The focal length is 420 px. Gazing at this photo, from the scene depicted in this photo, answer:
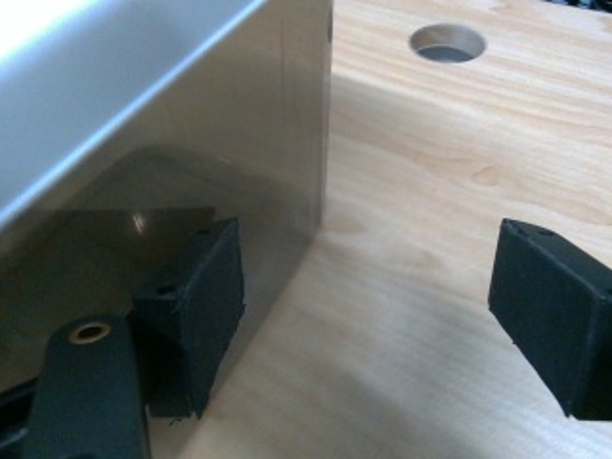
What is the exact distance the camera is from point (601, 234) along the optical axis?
17.3 centimetres

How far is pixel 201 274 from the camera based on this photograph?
0.248 ft

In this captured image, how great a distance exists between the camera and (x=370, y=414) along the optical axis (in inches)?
5.51

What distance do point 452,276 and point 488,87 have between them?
136mm

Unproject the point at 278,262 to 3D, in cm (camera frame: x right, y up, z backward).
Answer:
(-1.1, -1.4, -17.0)

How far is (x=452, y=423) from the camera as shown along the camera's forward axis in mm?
135

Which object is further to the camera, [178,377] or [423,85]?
[423,85]

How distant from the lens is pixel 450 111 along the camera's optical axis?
0.753ft

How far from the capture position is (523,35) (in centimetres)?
27.0

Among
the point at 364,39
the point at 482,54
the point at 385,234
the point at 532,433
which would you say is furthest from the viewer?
the point at 364,39

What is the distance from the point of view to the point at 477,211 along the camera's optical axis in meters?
0.19

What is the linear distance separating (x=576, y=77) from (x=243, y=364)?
247 millimetres

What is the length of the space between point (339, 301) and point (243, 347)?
0.134 feet

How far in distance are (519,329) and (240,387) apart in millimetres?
98

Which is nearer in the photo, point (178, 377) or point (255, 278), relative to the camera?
point (178, 377)

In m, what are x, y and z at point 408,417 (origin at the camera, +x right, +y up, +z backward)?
(0.034, -0.063, -0.138)

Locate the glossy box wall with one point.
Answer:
(113, 144)

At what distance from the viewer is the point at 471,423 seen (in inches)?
5.30
